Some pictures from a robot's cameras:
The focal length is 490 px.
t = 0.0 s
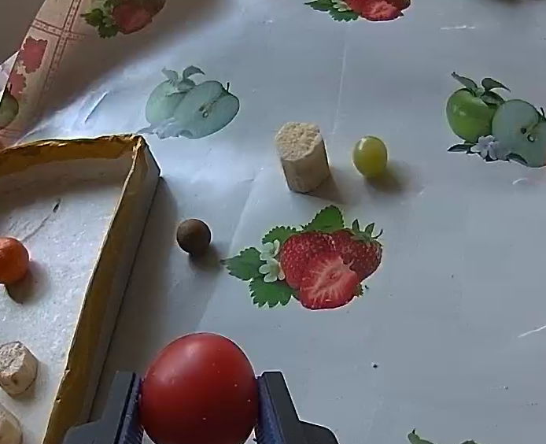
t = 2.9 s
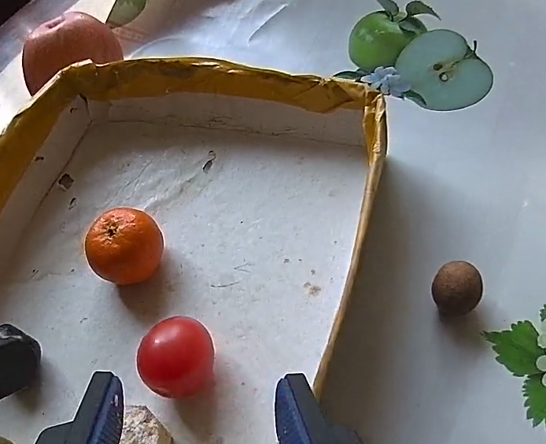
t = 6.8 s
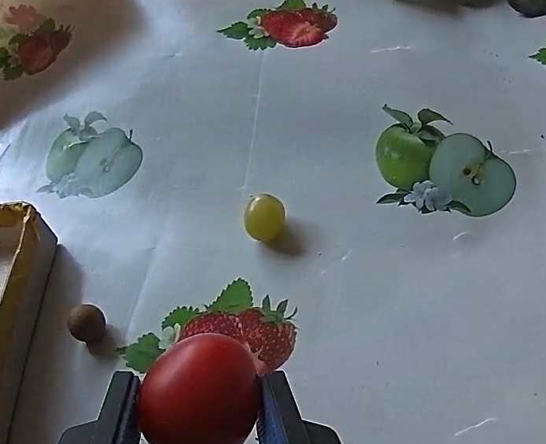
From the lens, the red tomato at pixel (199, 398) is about 9.8 cm away.
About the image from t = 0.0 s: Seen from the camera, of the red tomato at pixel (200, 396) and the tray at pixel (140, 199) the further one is the tray.
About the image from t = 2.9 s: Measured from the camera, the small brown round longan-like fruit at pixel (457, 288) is 17.5 cm away.
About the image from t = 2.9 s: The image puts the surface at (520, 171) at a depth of 21.9 cm.
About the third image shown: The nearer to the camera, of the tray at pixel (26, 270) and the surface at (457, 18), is the tray at pixel (26, 270).
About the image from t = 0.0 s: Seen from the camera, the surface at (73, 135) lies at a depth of 42.4 cm.
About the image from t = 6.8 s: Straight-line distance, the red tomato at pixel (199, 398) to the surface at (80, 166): 29.3 cm.
